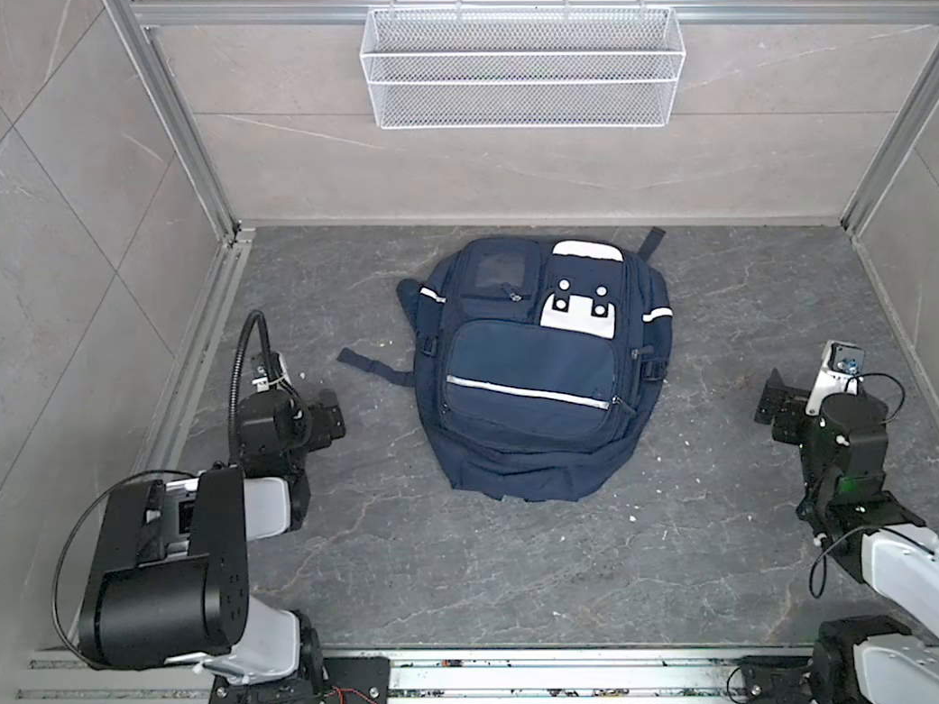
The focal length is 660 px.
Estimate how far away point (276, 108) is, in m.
1.075
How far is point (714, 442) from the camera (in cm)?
95.5
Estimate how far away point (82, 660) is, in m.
0.431
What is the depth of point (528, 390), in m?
0.912
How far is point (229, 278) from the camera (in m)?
1.185
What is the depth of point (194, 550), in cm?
46.7
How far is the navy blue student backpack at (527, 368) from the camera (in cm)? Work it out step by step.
True span ≈ 43.6 cm
Endpoints: (385, 378), (669, 358)
Span in pixels = √((669 - 385)² + (378 - 358)²) = 285 px
Distance = focal length · true span / span in pixels = 660 · 43.6 / 285 = 101.0 cm
